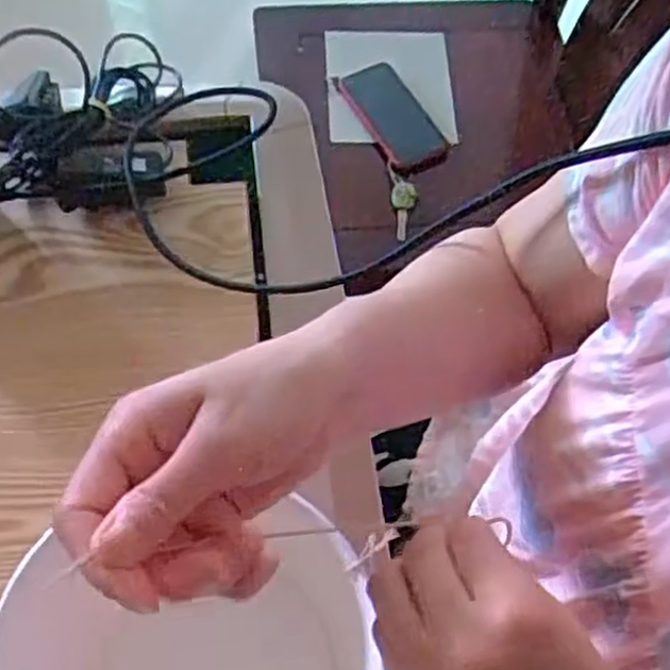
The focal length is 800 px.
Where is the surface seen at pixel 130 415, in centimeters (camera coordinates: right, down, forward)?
(-7.0, 2.8, 27.3)

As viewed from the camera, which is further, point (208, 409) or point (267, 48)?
point (267, 48)

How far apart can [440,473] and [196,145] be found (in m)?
0.319

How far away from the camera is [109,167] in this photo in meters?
0.575

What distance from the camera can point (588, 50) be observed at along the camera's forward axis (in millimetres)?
992

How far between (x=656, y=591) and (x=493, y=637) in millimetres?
112

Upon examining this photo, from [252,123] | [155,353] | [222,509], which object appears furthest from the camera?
[252,123]

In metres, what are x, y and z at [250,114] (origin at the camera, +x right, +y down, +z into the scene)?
(-0.067, -0.171, 0.640)

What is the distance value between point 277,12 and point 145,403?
97.2cm

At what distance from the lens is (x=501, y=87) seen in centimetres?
112.0

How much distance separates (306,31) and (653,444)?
907 millimetres

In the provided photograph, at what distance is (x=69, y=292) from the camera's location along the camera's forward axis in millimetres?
546

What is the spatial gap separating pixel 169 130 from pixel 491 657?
483 mm

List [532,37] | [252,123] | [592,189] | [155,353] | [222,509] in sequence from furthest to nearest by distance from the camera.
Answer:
[532,37] → [252,123] → [155,353] → [592,189] → [222,509]

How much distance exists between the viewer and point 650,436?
0.328 meters

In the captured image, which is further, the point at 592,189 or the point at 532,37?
the point at 532,37

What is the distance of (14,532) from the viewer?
475 mm

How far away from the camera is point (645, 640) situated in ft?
1.115

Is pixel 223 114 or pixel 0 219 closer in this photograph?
pixel 0 219

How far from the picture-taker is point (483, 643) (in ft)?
0.849

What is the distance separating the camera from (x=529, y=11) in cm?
112.1

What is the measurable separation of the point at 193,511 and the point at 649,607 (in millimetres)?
205

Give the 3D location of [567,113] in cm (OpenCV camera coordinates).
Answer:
(28.3, -26.9, 101.2)
